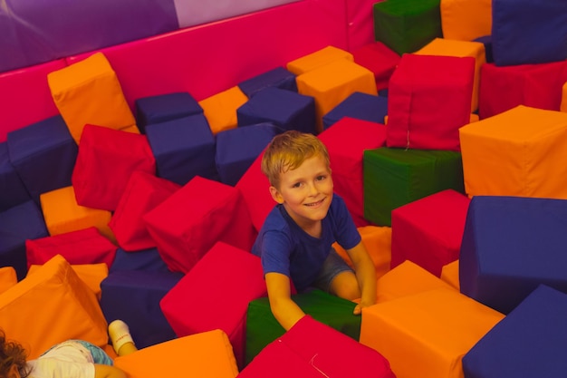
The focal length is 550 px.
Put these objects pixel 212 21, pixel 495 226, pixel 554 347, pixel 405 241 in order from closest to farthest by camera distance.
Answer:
pixel 554 347
pixel 495 226
pixel 405 241
pixel 212 21

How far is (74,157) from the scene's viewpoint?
2641 mm

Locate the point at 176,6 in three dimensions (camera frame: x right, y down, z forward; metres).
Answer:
(-0.56, -0.94, 2.87)

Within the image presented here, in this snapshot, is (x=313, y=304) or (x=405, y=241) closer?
(x=313, y=304)

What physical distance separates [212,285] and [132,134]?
1.21 meters

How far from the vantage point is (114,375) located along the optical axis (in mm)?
1332

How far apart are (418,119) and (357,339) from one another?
3.10 feet

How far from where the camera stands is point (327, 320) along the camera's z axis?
145cm

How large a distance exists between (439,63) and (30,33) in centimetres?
189

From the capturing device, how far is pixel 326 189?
1.55m

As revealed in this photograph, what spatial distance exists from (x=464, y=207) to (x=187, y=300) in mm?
979

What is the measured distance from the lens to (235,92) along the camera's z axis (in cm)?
304

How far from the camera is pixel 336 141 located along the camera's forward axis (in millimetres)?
2316

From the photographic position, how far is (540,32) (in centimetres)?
237

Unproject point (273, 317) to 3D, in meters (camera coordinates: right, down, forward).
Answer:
(-0.03, 0.35, 1.53)

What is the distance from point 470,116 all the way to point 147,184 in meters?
1.37

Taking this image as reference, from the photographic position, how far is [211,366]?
1364 millimetres

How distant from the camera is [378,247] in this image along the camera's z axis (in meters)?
2.11

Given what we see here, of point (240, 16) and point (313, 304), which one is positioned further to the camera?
point (240, 16)

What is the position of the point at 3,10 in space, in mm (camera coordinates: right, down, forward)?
(-1293, -823, 2555)

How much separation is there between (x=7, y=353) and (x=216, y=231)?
93 centimetres

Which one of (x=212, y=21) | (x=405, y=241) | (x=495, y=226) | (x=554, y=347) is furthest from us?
(x=212, y=21)

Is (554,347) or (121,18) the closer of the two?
(554,347)
